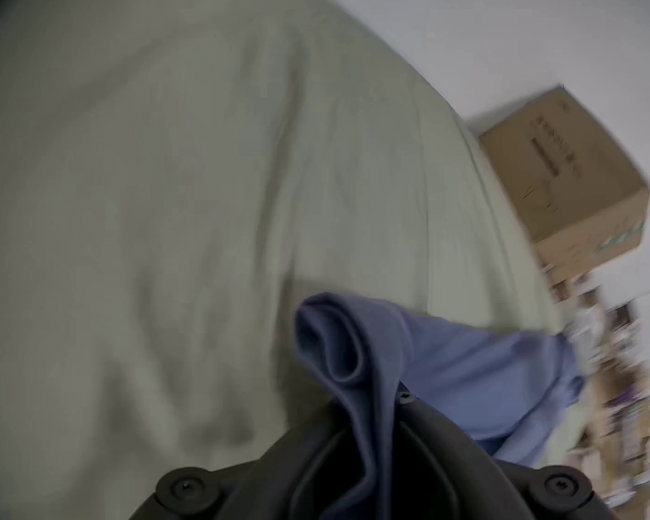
Camera distance of the spot at (467,190) in cm?
roughly 35.4 centimetres
What is the distance between the spot at (589,204) and the spot at (467,190), measured point to point in cm?
roughly 60.0 centimetres
Tell me: the spot at (462,102) or the spot at (444,214), which is nearer the camera?
the spot at (444,214)
Could you estimate how far the spot at (412,183) is from the camera in cm?
roughly 23.7 centimetres
Could you check which is nearer to the camera, the spot at (589,204) or the spot at (284,223)?
the spot at (284,223)
